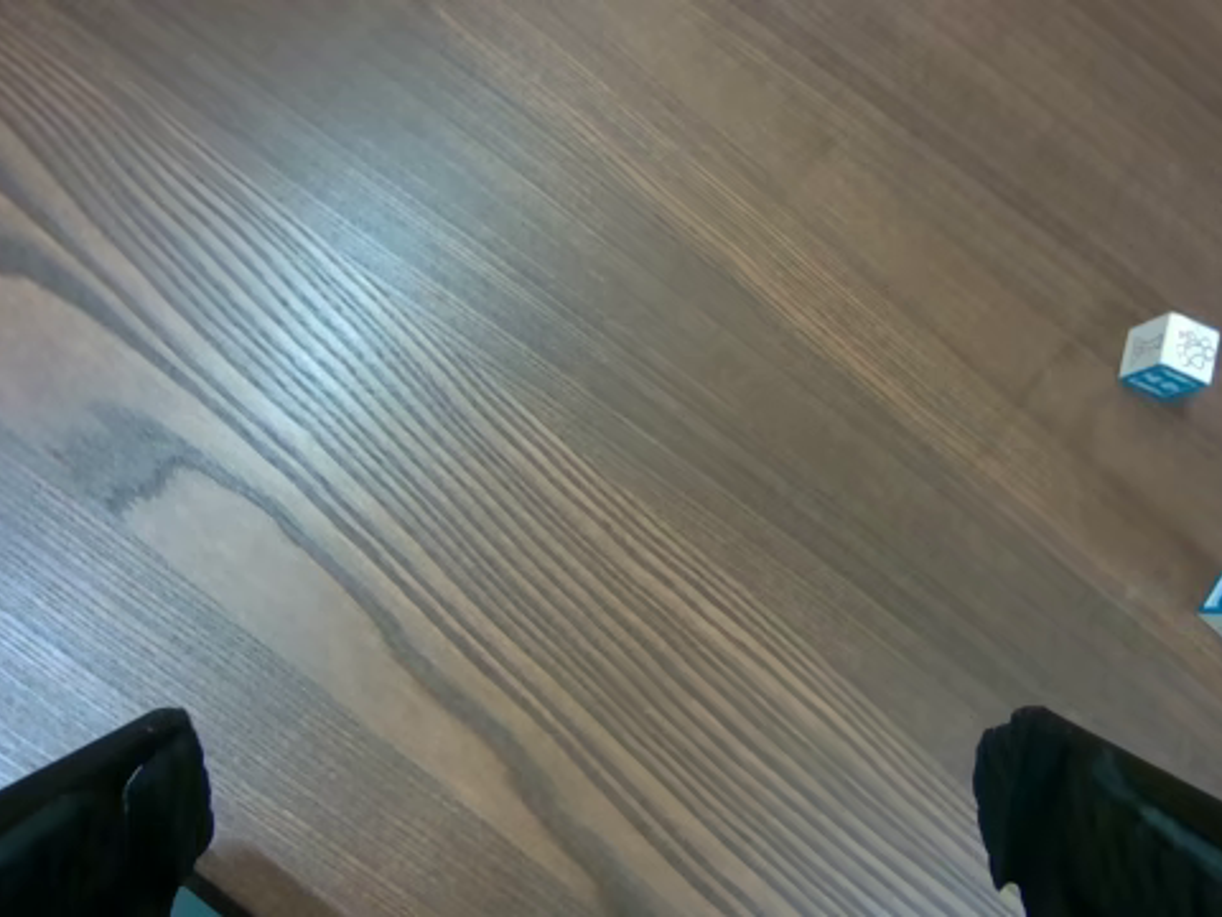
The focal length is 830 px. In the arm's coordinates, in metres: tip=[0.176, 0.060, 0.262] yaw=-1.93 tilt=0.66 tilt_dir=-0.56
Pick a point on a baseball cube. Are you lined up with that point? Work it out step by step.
Baseball cube: at (1172, 345)
Where the gripper would land if it went straight down: (505, 650)
Gap right in the picture ~ 0.330 m
Gap up in the picture ~ 0.154 m
Picture right, in the arm's axes = (cos(yaw), sin(yaw)) = (cos(-1.93), sin(-1.93)) = (-0.352, -0.936)
Picture up, in the arm's axes = (-sin(yaw), cos(yaw)) = (0.936, -0.352)
Move = gap right * picture right + gap up * picture up = 0.330 * (-0.352, -0.936) + 0.154 * (0.936, -0.352) = (0.028, -0.363) m
New position = tip + move = (0.176, 0.060) + (0.028, -0.363) = (0.204, -0.303) m
Length of the move = sqrt(0.028**2 + (-0.363)**2) = 0.364 m
Lined up (within 0.02 m)? 0.364 >= 0.02, so no
